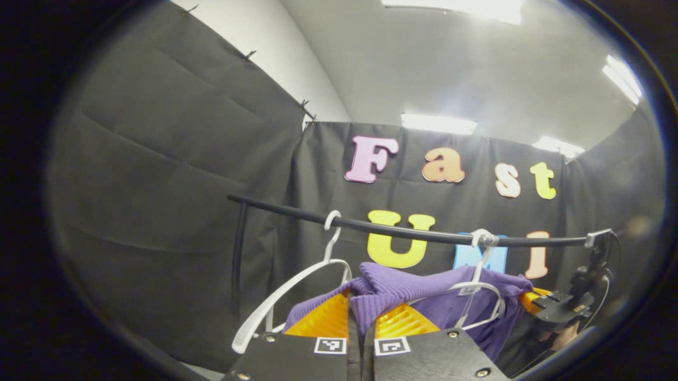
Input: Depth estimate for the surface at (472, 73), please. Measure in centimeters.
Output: It's roughly 154.2 cm from the lens.
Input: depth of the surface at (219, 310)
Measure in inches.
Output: It's roughly 26.1 in from the lens.
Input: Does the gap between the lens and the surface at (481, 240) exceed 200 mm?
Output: Yes.
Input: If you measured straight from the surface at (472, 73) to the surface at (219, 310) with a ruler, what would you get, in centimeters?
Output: Looks like 310.9 cm.
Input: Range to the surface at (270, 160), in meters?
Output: About 1.078 m.
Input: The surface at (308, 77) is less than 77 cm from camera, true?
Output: No.
